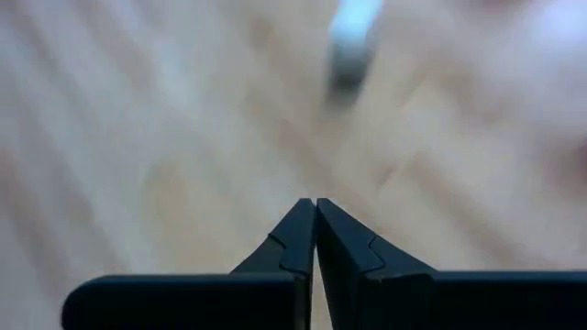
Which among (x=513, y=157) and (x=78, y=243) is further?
(x=78, y=243)

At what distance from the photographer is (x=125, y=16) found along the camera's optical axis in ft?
1.062

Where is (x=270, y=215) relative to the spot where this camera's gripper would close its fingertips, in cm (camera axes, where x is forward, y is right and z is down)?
(14.6, -2.9, 2.7)

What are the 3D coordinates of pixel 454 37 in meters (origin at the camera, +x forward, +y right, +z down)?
(0.268, 0.147, -0.113)

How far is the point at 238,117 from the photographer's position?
10.98 inches

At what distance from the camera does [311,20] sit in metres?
0.291

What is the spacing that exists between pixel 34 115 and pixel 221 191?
226 mm

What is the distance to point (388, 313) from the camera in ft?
0.157

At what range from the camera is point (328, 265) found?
8.5 cm

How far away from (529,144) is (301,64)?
0.204 metres

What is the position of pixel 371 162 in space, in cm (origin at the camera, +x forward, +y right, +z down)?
(25.3, 6.7, 0.0)

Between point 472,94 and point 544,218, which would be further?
point 472,94

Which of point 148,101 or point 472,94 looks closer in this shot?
point 472,94

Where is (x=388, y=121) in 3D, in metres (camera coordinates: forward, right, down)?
(0.259, 0.084, -0.035)

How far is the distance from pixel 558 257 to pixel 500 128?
0.104m

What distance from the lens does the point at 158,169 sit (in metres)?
0.279

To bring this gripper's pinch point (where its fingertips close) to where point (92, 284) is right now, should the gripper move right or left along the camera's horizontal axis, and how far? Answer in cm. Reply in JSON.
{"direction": "left", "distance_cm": 3.4}

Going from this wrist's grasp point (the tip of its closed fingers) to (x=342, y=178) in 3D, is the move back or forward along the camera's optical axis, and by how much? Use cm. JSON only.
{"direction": "forward", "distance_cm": 14.5}

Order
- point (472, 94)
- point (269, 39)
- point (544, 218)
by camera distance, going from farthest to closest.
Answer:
point (269, 39) > point (472, 94) > point (544, 218)

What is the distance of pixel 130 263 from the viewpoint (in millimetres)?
262

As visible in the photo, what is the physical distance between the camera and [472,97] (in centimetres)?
25.4

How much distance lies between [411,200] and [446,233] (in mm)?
36

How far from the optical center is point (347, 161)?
0.256 m

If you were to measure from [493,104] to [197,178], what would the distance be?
0.869ft

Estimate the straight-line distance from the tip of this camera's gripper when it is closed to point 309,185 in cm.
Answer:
14.7

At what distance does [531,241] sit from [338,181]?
0.497 ft

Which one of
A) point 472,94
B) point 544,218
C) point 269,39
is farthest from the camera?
point 269,39
